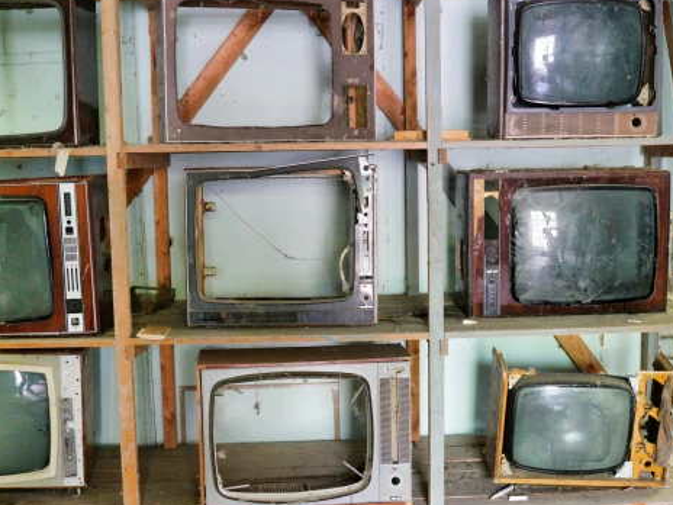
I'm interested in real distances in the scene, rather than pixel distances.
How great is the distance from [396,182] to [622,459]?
119cm

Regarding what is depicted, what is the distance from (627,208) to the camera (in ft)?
7.80

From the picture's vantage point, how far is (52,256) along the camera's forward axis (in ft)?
7.53

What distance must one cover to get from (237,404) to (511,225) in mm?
1237

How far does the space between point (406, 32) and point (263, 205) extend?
0.79m

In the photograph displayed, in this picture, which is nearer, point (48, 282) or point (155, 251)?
point (48, 282)

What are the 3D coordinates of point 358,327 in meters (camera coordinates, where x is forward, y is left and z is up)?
(2.34, -0.07, -0.22)

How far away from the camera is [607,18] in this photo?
7.57 ft

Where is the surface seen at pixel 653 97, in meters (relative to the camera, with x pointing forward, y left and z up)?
(2.34, -0.94, 0.46)

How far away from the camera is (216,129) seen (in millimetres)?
2231

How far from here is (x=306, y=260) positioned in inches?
110

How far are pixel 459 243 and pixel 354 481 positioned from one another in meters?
0.83

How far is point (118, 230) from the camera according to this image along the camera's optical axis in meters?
2.24

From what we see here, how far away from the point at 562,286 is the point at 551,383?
303 millimetres

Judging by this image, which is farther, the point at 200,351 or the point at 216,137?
the point at 200,351

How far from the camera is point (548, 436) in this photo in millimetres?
2480

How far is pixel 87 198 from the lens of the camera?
2.26 meters

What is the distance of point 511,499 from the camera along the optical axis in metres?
2.44

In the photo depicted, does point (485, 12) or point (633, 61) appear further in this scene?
point (485, 12)

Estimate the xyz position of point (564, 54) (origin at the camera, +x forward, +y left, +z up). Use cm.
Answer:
(232, -67, 58)

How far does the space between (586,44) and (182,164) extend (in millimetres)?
1420
